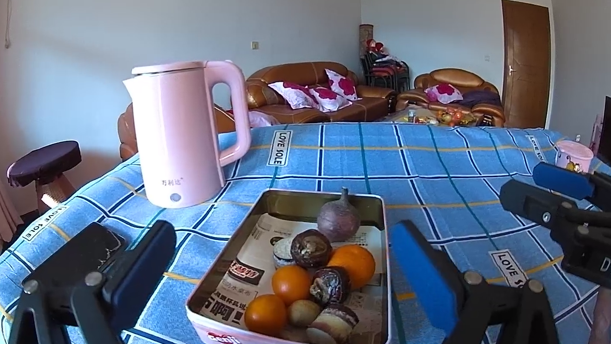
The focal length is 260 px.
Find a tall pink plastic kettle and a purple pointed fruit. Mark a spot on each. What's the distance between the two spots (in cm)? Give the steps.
Tall pink plastic kettle: pixel (182, 134), depth ~ 35.4 cm
Purple pointed fruit: pixel (338, 219), depth ~ 26.9 cm
Gap across the image ~ 22.6 cm
Depth gap = 35.4 - 26.9 = 8.5 cm
Distance = sqrt(gap across the image**2 + depth gap**2) = sqrt(22.6**2 + 8.5**2) = 24.1 cm
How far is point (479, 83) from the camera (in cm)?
288.3
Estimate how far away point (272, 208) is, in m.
0.34
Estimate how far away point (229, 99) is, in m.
2.65
